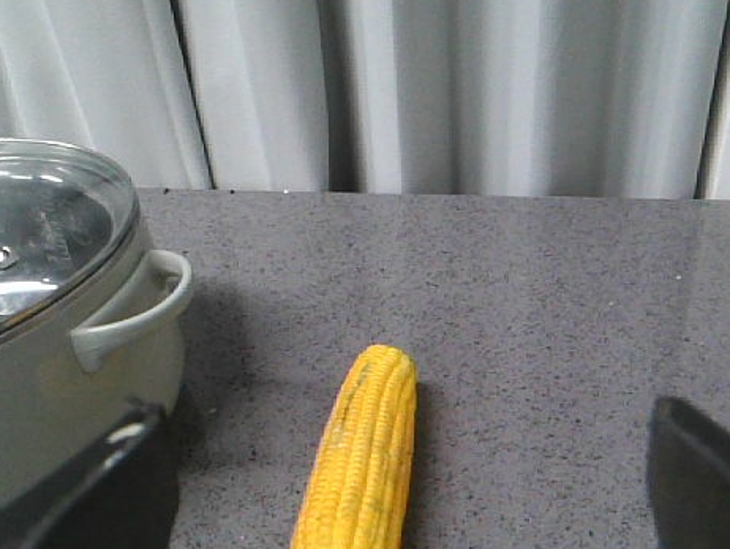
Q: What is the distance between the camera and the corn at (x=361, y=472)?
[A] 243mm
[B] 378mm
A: B
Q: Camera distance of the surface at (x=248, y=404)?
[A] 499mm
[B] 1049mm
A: A
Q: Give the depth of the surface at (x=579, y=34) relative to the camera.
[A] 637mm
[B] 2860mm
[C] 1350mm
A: A
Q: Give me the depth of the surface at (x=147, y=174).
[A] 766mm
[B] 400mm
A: A
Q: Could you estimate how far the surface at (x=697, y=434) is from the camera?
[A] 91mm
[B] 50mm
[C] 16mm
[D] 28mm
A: A
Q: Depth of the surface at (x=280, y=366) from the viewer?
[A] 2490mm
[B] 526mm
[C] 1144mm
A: B
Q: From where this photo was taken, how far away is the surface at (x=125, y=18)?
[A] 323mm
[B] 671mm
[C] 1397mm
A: B
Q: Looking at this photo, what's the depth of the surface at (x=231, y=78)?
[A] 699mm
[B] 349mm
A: A
